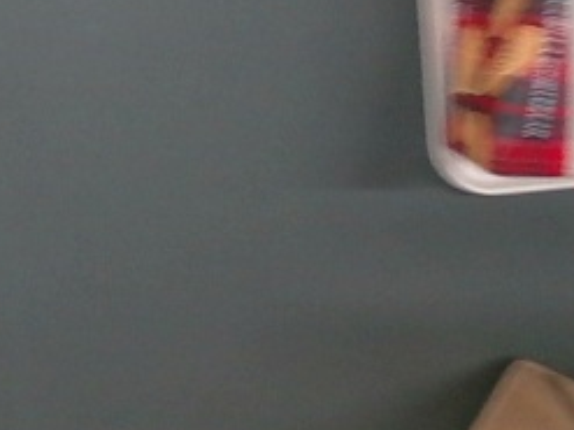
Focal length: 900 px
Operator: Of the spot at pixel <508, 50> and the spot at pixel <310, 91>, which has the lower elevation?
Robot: the spot at pixel <310, 91>
